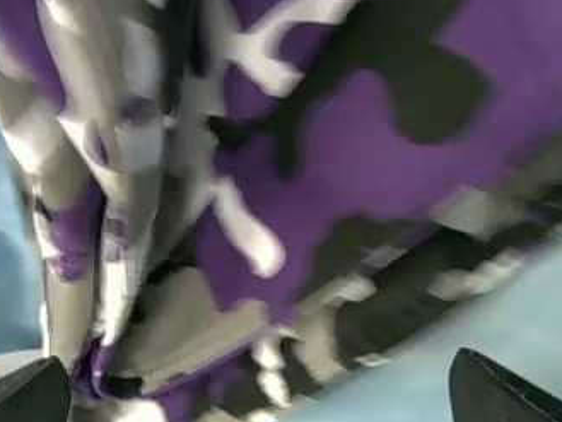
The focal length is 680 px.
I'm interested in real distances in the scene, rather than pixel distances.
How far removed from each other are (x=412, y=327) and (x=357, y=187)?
0.06 m

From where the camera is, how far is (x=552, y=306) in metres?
0.23

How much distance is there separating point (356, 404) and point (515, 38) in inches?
6.38

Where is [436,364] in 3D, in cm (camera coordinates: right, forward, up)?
(6.1, 25.9, -6.0)

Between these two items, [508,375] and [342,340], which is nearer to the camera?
[508,375]

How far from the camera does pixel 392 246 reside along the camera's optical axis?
22.1cm

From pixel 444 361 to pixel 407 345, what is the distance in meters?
0.02

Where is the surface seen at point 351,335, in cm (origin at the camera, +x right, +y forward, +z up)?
(2.6, 24.7, -4.6)

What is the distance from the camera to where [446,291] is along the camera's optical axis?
0.23 metres

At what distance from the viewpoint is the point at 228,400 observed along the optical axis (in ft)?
0.91

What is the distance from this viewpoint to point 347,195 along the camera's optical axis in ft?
0.73

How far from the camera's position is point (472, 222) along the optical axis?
0.723ft

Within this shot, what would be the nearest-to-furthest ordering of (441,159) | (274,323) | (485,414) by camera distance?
(485,414) → (441,159) → (274,323)

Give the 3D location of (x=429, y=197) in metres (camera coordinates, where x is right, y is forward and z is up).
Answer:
(0.045, 0.208, 0.004)

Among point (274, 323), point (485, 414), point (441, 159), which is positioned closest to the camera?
point (485, 414)

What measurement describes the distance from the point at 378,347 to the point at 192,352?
0.243 feet

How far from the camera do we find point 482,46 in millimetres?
192

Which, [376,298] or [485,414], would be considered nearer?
[485,414]

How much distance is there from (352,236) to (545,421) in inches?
5.16

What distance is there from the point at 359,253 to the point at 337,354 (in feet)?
0.16

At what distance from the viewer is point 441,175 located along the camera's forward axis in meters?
0.20

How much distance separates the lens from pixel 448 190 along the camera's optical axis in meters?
0.20
